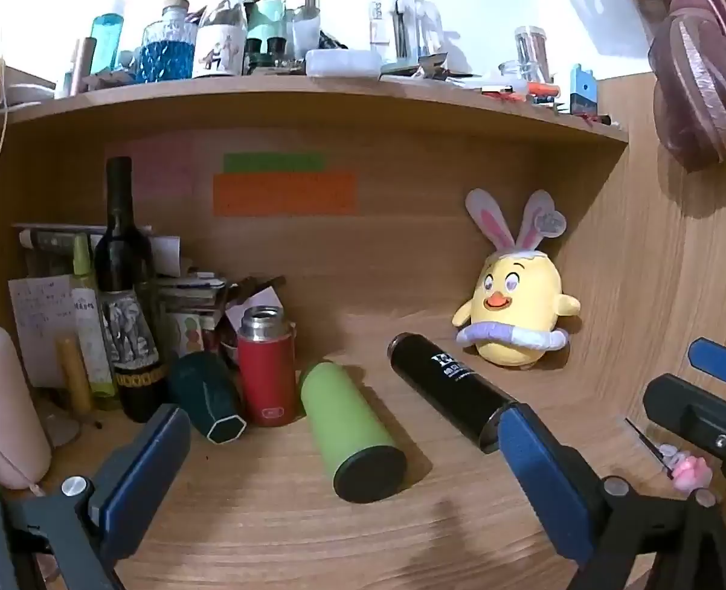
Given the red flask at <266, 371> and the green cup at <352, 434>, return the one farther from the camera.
The red flask.
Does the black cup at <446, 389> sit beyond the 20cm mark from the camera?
Yes.
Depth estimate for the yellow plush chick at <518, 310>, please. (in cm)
48.9cm.
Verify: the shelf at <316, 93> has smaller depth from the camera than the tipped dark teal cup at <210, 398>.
Yes.
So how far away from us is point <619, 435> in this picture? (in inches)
14.2in.
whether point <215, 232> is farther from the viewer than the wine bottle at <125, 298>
Yes.
